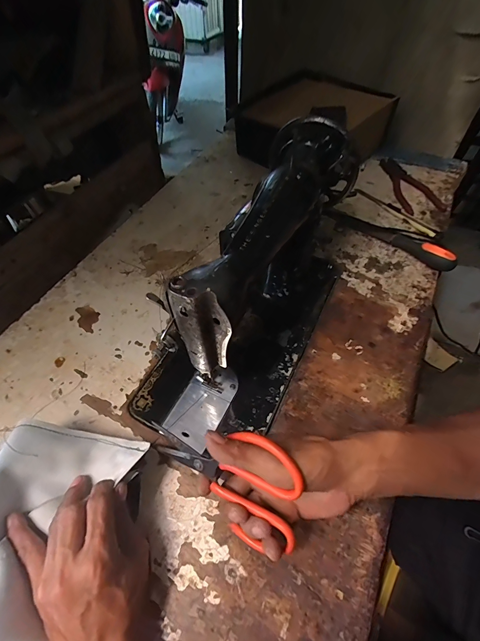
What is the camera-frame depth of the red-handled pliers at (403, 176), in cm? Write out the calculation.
Edge pixels: (389, 157), (443, 212)
Actual span across the line of sight ≈ 17.0 cm
Apparent span = √((443 - 389)² + (212 - 157)²) = 77 px
Focal length ≈ 310 px
Distance from the camera = focal length × actual span / apparent span = 310 × 17.0 / 77 = 68.4 cm
